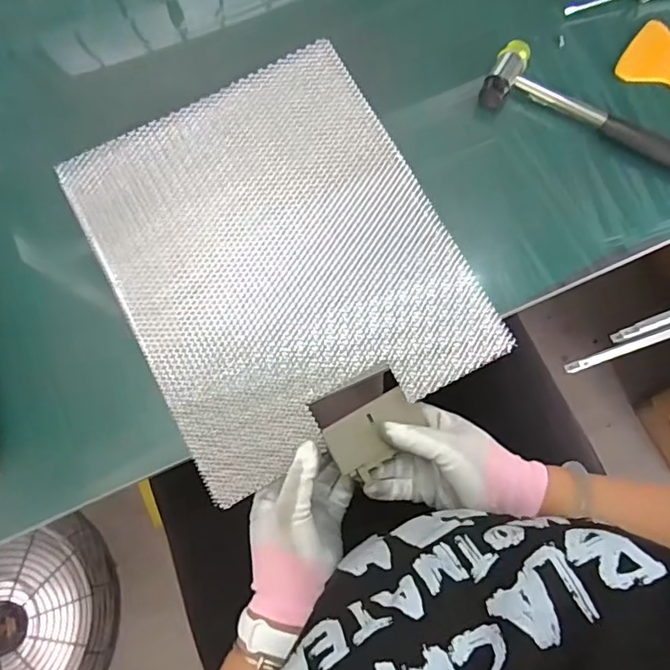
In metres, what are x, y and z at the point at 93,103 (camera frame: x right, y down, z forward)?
(-0.499, -0.478, 1.118)

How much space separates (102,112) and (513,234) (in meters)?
0.886

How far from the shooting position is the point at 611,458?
3.782ft

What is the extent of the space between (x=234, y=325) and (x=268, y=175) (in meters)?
0.141

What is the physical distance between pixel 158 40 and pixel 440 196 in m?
0.671

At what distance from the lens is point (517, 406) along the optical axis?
2.005 ft

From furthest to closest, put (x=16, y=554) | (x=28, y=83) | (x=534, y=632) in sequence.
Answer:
(x=28, y=83) → (x=16, y=554) → (x=534, y=632)

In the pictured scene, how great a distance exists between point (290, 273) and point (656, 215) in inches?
22.43

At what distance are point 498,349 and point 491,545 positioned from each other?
18.0cm

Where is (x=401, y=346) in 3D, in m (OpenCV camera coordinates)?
(0.056, 0.010, 0.454)

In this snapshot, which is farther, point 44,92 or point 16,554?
point 44,92

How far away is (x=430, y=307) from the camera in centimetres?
46.1

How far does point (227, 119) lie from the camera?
19.38 inches

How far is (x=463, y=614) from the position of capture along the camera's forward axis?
0.930ft

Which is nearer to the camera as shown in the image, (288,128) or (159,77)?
(288,128)

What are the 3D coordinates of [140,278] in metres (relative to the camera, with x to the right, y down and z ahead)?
(-0.164, -0.048, 0.457)

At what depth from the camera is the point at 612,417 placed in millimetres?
1151

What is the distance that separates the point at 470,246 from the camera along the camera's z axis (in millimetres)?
1131

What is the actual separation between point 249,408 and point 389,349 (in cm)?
12.6

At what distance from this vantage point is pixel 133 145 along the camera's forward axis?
484 millimetres

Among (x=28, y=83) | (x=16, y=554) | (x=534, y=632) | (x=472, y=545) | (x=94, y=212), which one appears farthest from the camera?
(x=28, y=83)

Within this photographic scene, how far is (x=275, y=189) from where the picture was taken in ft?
1.601

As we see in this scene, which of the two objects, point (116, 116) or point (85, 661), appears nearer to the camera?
point (85, 661)
